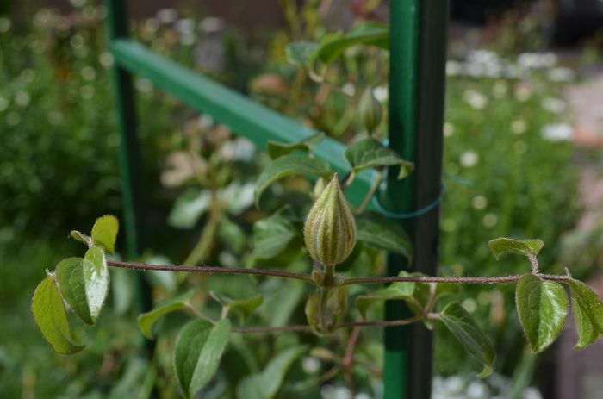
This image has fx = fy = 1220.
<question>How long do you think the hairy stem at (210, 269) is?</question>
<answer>around 87mm</answer>
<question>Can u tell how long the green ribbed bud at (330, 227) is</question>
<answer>around 40mm</answer>
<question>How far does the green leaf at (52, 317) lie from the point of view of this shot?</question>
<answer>around 515mm</answer>
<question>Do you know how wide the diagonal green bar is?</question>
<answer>around 22mm</answer>
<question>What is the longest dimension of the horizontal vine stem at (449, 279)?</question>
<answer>around 93mm</answer>
